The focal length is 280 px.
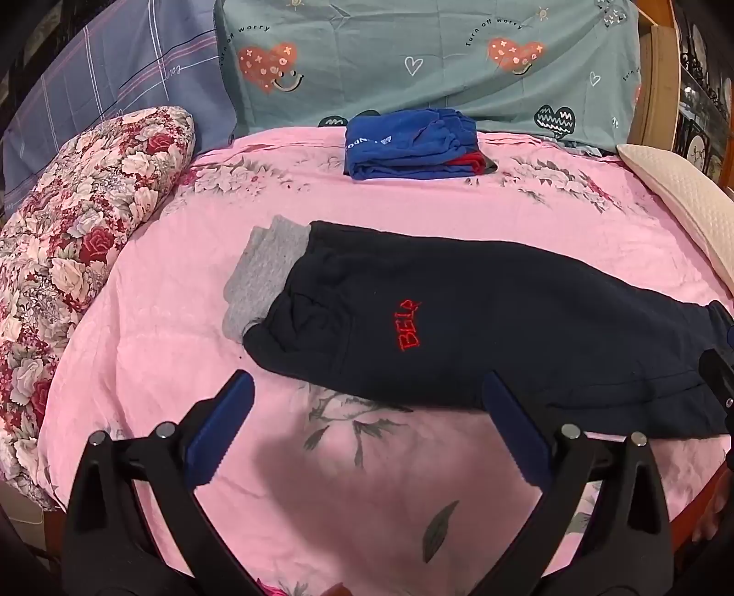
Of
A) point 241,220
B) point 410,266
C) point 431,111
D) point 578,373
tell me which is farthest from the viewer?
point 431,111

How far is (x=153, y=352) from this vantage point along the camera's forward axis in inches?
8.39

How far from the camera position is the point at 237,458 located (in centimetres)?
14.8

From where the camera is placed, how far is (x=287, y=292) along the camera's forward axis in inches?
8.24

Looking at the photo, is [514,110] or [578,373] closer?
[578,373]

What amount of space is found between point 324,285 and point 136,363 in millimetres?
207

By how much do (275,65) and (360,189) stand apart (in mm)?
433

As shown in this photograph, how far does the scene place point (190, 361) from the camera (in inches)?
8.16

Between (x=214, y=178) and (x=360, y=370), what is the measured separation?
1.697 ft

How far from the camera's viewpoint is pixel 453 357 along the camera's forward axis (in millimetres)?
177

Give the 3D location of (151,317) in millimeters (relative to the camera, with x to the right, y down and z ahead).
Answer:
(-237, 28, 244)

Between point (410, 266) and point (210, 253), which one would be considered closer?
point (410, 266)

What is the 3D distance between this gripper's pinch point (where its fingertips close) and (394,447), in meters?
0.07

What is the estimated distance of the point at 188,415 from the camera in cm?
7.2

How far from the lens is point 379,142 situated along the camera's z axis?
0.40 m

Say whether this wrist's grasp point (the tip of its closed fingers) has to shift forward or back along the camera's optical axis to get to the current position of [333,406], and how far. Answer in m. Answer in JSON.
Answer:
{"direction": "forward", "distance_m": 0.047}

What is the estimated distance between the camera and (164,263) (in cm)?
31.0

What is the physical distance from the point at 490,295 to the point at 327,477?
17.8 cm

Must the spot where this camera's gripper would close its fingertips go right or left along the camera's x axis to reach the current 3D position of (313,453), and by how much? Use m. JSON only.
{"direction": "left", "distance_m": 0.033}

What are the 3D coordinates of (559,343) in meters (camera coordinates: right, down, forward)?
(0.146, 0.039, 0.175)

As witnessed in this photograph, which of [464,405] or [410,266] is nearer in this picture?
[464,405]

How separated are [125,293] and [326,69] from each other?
601mm

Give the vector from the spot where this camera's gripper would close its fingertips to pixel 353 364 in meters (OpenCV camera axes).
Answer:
(-0.008, 0.011, 0.043)

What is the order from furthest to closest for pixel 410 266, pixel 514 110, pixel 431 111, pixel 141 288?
pixel 514 110 > pixel 431 111 > pixel 141 288 > pixel 410 266

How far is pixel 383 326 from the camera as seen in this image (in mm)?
193

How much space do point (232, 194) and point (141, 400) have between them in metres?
0.36

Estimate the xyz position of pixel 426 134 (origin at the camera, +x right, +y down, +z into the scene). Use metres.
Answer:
(0.096, -0.252, 0.394)
